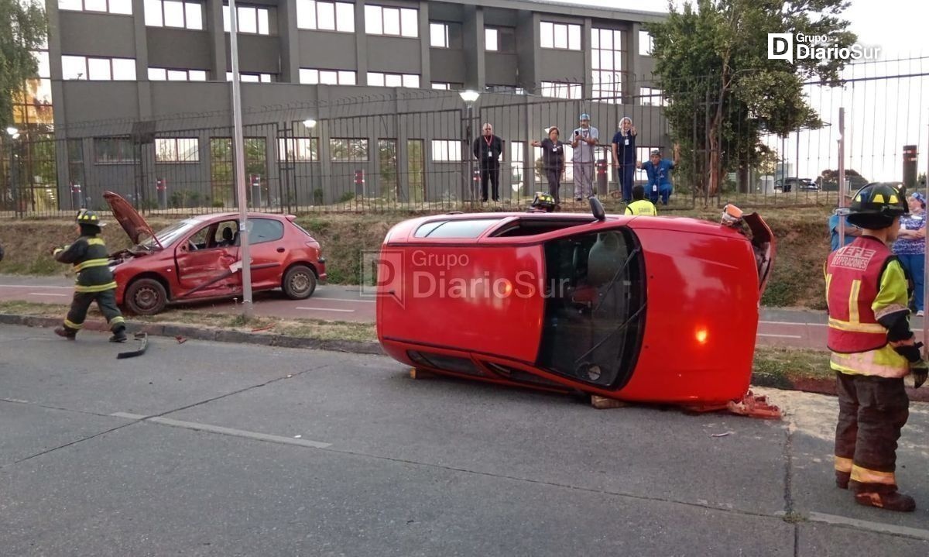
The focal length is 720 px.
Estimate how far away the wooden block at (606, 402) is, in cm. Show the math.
Endpoints: (590, 397), (626, 406)
Actual span ≈ 30.7 cm
Span in the image = √((626 − 590)² + (406 − 397)²) = 37 px
Depth = focal length × actual span / span in the image = 720 × 30.7 / 37 = 597.4 cm
